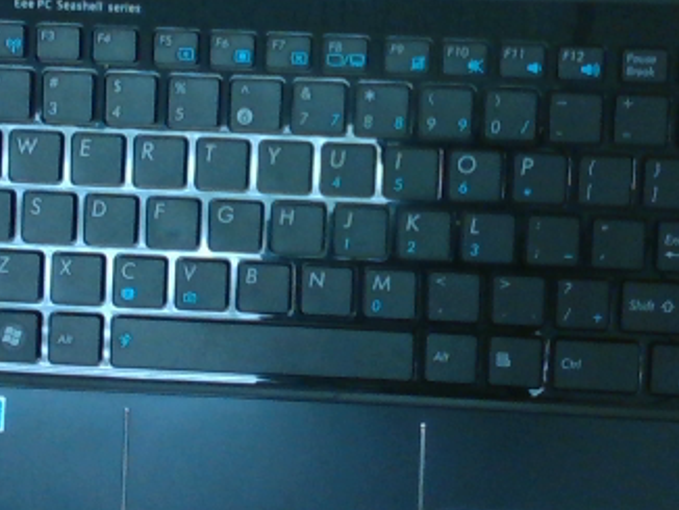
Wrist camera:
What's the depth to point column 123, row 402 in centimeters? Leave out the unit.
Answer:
33.1
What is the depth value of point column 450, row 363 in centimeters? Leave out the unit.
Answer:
32.9
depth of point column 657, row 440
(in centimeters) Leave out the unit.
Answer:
32.8
